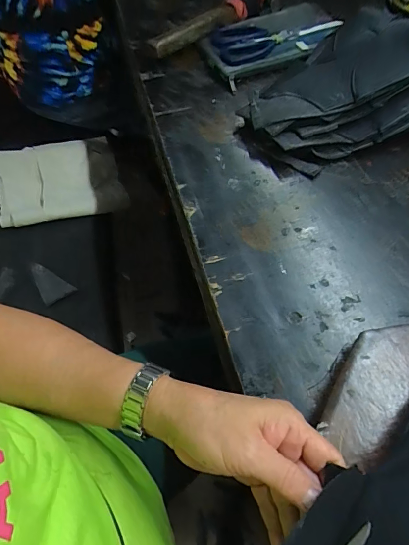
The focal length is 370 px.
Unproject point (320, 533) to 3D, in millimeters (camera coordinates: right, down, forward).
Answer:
(67, 151, 212)

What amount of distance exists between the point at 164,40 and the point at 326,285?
398 mm

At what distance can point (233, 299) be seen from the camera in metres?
0.348

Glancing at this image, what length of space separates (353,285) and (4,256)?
64.2 centimetres

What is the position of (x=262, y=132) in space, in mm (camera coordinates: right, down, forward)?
(68, -164, 429)

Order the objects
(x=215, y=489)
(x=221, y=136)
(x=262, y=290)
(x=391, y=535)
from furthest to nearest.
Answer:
(x=215, y=489)
(x=221, y=136)
(x=262, y=290)
(x=391, y=535)

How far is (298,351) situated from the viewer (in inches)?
12.72

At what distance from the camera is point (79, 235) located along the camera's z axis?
690mm

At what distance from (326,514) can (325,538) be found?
12 millimetres

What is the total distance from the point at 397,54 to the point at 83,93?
2.011 ft

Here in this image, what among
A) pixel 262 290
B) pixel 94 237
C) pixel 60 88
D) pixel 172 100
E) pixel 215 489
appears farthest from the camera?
pixel 215 489

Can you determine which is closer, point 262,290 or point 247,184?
point 262,290

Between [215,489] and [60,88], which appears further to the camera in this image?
[215,489]

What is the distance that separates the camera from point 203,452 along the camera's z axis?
23.5 cm

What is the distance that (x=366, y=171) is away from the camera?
0.411 meters

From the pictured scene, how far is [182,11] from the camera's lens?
559 millimetres

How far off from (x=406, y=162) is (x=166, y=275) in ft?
2.942

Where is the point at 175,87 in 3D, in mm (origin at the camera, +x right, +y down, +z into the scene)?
(-41, -263, 520)

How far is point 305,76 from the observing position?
426 millimetres

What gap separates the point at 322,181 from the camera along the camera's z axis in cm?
41.6

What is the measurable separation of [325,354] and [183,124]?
340 millimetres

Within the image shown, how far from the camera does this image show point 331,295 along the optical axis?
347 millimetres

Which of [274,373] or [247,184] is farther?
[247,184]
